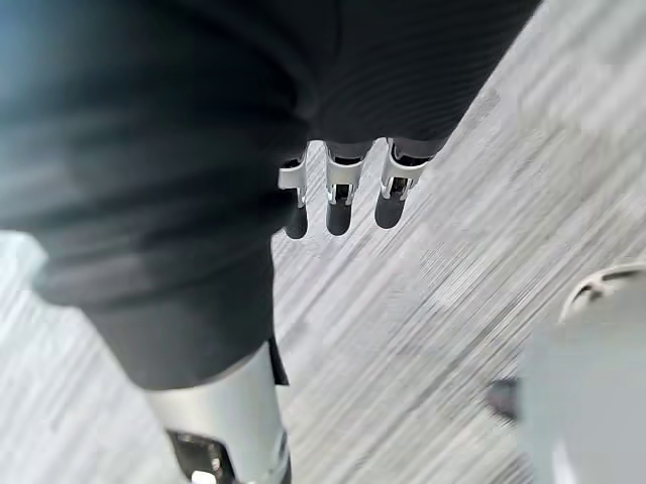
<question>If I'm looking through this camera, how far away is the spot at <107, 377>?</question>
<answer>75.7 cm</answer>
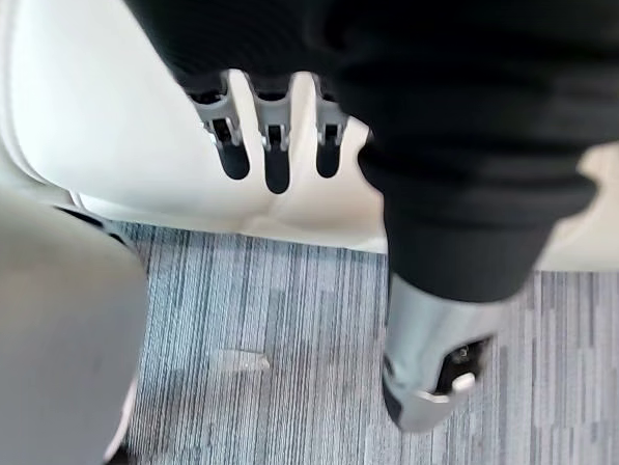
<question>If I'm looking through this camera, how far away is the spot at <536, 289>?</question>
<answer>94.6 cm</answer>
